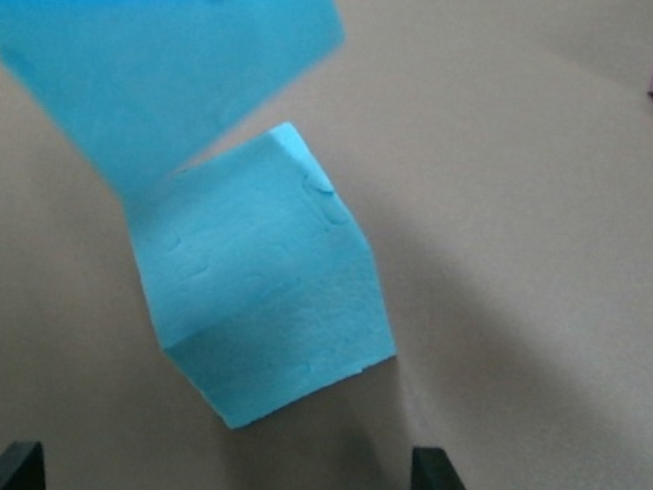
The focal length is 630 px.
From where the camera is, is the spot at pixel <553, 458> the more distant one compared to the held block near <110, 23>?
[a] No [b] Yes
b
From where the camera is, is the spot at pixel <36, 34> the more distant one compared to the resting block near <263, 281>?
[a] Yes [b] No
b
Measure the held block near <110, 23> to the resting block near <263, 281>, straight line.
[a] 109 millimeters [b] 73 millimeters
b
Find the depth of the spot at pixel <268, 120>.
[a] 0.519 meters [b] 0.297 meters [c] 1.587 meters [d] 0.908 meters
b
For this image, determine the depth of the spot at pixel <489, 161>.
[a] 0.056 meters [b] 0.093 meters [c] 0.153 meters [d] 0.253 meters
d
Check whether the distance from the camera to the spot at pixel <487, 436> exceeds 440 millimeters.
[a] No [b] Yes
a
